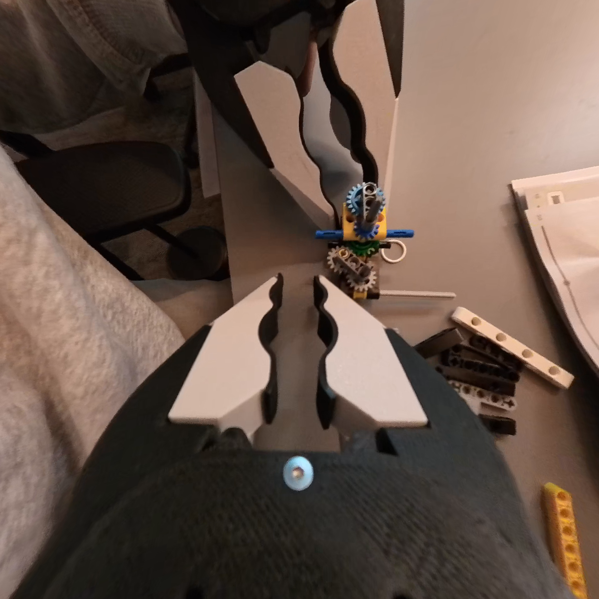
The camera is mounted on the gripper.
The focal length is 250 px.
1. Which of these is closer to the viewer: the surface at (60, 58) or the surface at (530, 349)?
surface at (530, 349)
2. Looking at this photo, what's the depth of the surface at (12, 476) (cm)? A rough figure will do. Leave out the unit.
10
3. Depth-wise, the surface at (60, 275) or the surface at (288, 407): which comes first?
surface at (60, 275)
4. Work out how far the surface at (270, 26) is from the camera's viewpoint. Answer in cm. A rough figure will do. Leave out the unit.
11
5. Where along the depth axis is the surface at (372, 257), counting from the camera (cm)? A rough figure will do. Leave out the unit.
16
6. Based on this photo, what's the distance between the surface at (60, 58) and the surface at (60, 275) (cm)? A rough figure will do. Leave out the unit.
20
